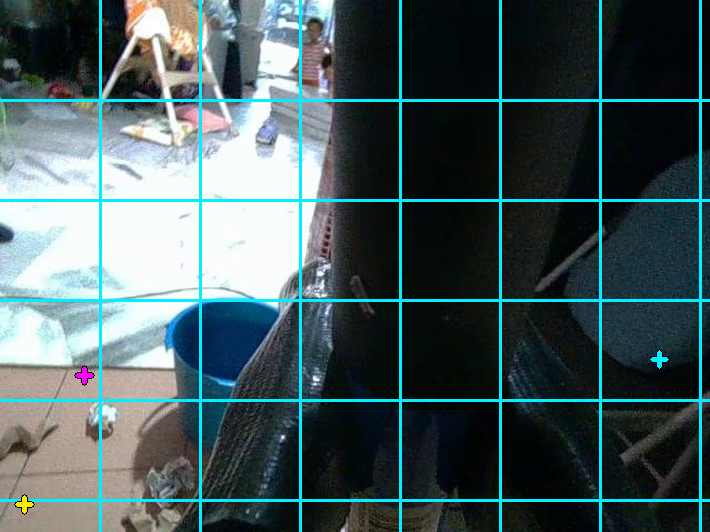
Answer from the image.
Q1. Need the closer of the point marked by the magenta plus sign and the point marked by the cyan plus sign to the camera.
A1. The point marked by the cyan plus sign

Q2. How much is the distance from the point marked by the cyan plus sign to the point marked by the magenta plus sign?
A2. Around 123.0 cm

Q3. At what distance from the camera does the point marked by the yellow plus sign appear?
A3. Around 81.6 cm

